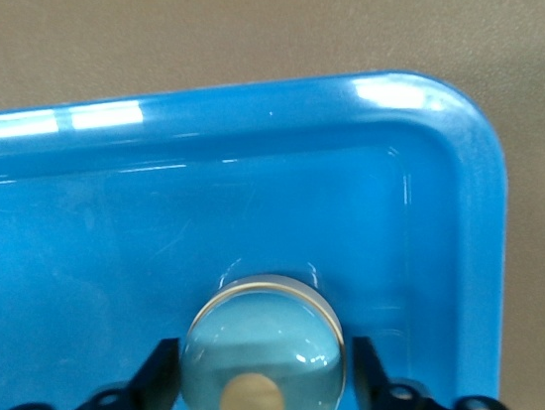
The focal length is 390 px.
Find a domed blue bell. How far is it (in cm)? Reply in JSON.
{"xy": [265, 370], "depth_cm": 12.1}
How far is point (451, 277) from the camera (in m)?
0.126
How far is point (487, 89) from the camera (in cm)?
13.8
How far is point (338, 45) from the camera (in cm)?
13.7
